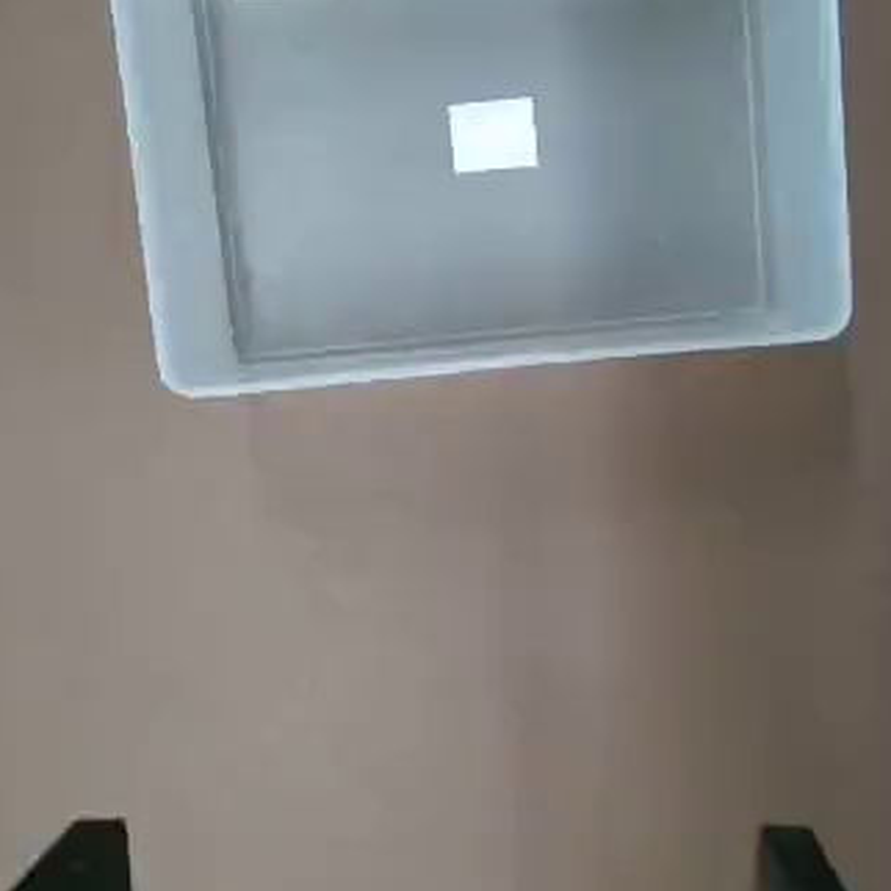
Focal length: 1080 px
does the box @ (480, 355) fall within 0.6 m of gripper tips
yes

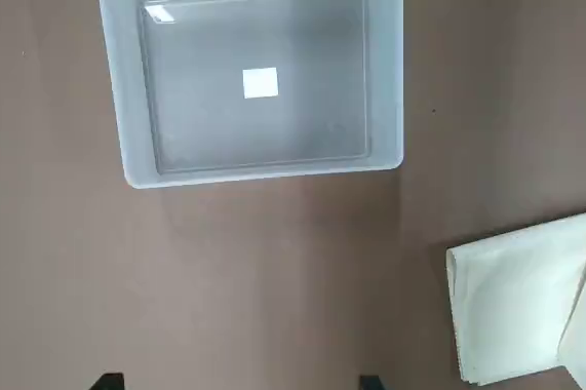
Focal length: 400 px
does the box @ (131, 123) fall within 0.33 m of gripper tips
no

